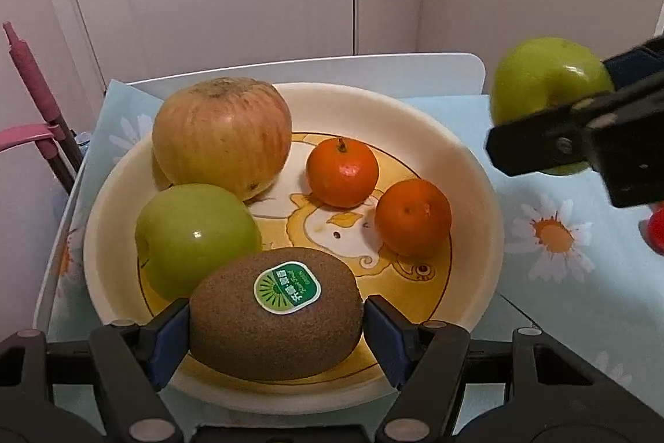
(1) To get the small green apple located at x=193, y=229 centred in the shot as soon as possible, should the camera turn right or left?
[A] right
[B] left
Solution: [B] left
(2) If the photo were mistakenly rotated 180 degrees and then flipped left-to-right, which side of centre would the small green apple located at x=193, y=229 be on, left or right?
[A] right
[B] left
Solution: [B] left
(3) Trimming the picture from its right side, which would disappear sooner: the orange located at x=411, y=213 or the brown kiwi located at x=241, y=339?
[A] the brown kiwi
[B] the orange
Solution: [B] the orange
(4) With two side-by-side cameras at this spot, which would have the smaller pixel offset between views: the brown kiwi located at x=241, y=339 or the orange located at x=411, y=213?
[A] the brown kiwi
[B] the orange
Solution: [B] the orange
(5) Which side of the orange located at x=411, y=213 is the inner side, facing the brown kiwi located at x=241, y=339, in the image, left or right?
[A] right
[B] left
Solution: [B] left
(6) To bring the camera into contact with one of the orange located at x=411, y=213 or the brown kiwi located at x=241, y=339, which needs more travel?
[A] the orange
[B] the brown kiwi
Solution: [A] the orange
